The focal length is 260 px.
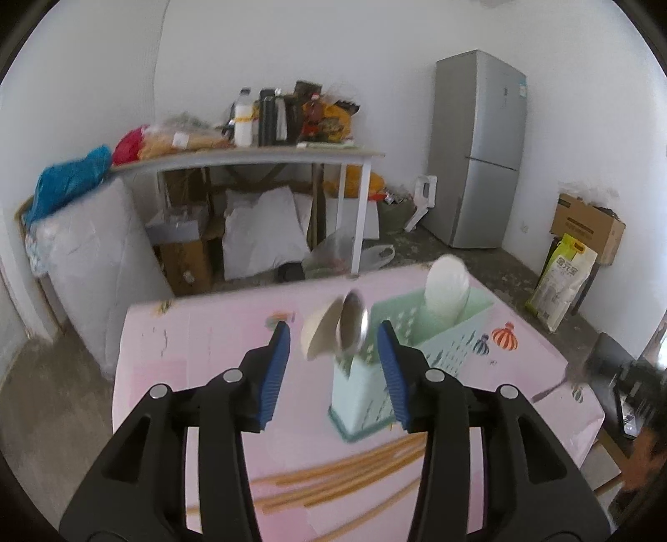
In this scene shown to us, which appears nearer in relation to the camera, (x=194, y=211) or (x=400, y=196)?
(x=194, y=211)

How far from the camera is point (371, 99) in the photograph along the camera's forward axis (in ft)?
5.875

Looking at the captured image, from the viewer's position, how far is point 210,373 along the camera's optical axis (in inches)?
11.73

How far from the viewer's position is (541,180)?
149.8 centimetres

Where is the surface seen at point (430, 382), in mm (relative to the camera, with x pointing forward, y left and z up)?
(72, -31, -38)

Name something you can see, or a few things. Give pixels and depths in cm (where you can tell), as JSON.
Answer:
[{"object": "pink table", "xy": [200, 350], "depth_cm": 33.0}, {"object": "grey fridge", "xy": [480, 150], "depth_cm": 152.8}, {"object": "cardboard box", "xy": [588, 225]}, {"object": "mint green utensil basket", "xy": [375, 388], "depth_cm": 18.6}, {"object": "white ladle", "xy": [446, 288], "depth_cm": 26.1}, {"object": "feed bag", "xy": [563, 284]}]

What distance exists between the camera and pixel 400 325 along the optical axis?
0.266 m

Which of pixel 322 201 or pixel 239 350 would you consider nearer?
pixel 239 350

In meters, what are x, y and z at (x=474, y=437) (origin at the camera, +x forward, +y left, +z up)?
(0.231, -0.174, -0.215)

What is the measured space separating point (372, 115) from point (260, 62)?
1047mm

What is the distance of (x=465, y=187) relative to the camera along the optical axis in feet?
5.476

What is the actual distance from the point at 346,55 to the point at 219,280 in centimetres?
195.7

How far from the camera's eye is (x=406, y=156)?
6.860 feet

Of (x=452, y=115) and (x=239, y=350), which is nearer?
(x=239, y=350)

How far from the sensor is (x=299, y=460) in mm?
211

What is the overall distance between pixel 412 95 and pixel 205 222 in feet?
6.362

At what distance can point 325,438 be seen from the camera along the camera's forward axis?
24.0cm

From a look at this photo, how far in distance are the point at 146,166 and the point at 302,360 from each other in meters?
0.894
